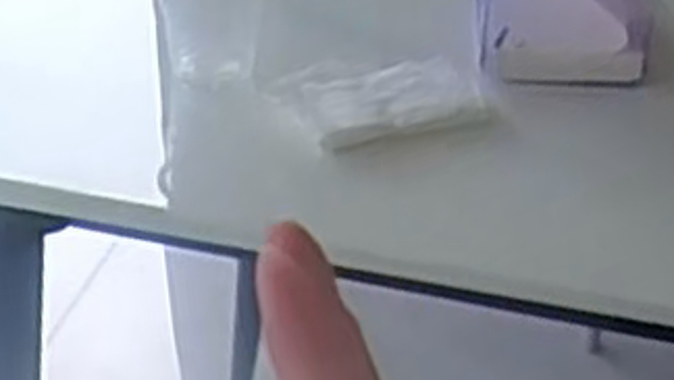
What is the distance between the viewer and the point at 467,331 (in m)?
1.791

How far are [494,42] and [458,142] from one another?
0.215ft

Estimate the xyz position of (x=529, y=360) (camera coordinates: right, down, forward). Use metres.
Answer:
(0.261, 0.232, 1.744)

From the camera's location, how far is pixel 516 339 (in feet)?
5.736

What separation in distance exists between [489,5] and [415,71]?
0.196ft

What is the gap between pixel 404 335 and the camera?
5.994ft

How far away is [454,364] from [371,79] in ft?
3.641

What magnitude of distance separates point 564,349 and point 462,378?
0.172 m

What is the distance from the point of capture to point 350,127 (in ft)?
2.297

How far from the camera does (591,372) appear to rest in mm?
1683

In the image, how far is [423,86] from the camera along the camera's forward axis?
2.433 ft

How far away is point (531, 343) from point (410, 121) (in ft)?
3.533

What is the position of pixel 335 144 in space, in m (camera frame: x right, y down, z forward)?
(0.000, -0.025, 0.700)

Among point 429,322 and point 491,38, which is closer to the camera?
point 491,38

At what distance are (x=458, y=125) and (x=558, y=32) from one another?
8.4 cm

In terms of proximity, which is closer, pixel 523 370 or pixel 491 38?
pixel 491 38

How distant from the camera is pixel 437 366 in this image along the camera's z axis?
5.975ft

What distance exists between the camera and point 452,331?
1798 millimetres

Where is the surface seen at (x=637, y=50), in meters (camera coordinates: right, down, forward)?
(0.177, -0.082, 0.747)

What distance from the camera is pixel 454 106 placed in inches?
28.37
